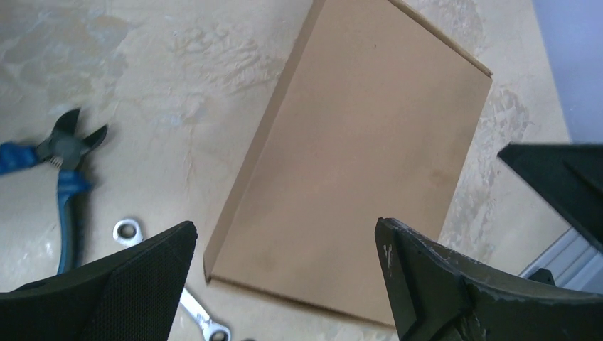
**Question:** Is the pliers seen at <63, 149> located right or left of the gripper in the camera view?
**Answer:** left

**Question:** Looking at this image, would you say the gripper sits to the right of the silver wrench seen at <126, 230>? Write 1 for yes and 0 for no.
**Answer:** 1

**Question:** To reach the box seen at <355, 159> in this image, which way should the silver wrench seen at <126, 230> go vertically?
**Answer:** up

